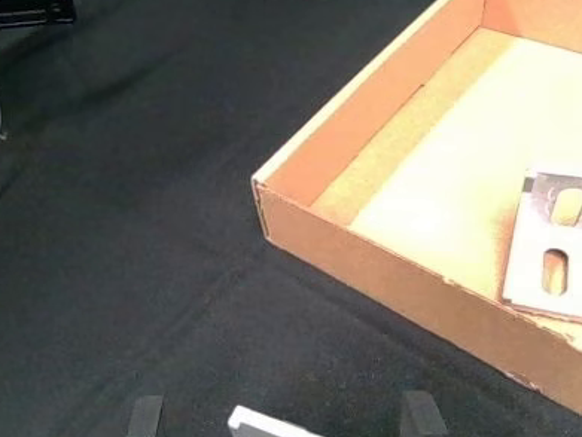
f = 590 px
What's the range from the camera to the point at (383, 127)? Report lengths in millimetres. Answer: around 305 mm
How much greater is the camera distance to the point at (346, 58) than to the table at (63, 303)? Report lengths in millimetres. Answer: around 100 mm
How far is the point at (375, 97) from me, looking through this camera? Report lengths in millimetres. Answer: around 288 mm
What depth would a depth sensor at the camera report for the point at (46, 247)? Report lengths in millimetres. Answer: around 275 mm
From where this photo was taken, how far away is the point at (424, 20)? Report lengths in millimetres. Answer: around 301 mm
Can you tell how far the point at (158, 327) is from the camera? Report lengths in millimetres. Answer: around 241 mm
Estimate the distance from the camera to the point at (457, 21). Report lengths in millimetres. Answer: around 329 mm
